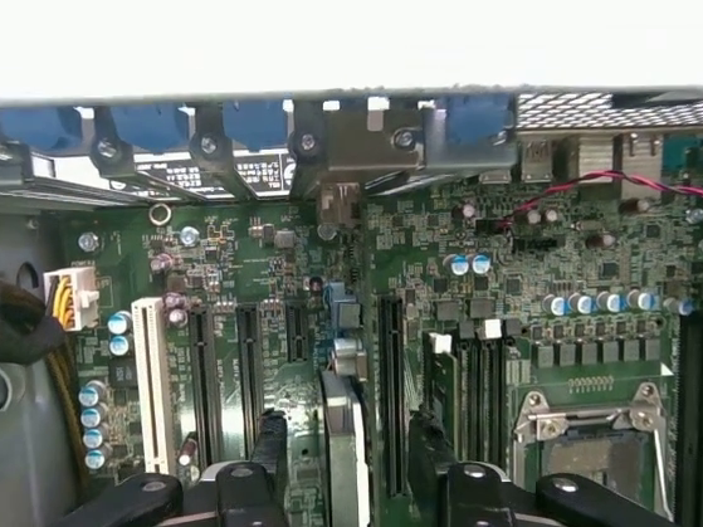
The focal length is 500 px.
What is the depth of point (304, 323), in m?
0.211
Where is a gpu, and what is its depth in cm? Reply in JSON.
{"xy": [343, 452], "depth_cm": 15.1}
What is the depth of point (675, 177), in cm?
22.4
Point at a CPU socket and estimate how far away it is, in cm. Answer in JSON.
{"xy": [589, 428], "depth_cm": 23.0}
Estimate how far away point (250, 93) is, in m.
0.063
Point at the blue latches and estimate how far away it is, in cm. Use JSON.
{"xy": [150, 125], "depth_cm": 8.9}
